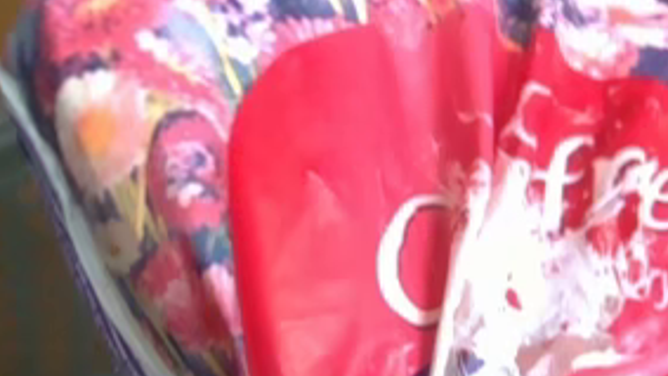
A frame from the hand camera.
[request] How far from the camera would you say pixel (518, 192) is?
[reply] 9.8 centimetres
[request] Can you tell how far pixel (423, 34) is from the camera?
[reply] 10.3 centimetres
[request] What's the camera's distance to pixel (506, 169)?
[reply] 9.8 centimetres
